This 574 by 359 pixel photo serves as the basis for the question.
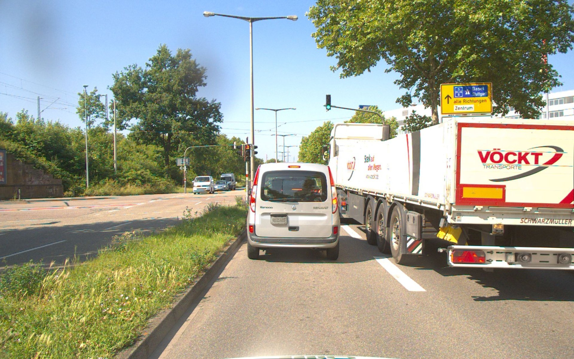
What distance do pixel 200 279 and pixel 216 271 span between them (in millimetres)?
964

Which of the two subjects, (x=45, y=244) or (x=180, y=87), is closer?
(x=45, y=244)

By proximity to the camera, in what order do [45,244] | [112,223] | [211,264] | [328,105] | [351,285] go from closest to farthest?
[351,285], [211,264], [45,244], [112,223], [328,105]

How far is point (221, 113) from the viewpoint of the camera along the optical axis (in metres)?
79.1

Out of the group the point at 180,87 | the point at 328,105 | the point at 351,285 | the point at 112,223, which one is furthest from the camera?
the point at 180,87

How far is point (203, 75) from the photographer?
76169mm

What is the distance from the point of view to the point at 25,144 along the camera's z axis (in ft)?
151

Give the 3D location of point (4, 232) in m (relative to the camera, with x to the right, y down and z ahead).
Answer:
(-9.86, 1.84, 16.58)

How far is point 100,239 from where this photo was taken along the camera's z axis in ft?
42.8

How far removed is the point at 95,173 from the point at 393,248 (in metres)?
45.9

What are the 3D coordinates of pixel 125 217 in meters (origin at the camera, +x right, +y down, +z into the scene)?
(-7.59, 1.76, 22.04)

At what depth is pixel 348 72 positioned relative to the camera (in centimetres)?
2137

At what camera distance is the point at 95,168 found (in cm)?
4952

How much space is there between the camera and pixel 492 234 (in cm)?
889

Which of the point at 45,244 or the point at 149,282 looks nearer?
the point at 149,282

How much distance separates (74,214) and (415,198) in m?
22.0

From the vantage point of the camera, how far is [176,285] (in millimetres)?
5856

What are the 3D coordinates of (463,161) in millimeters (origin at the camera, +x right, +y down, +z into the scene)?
(2085, -172, 5854)

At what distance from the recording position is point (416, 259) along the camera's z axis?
8.61 meters

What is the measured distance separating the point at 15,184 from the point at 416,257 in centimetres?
4357

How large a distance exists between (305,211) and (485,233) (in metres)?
3.35

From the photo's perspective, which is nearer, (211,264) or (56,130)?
(211,264)

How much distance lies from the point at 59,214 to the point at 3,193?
70.9 ft
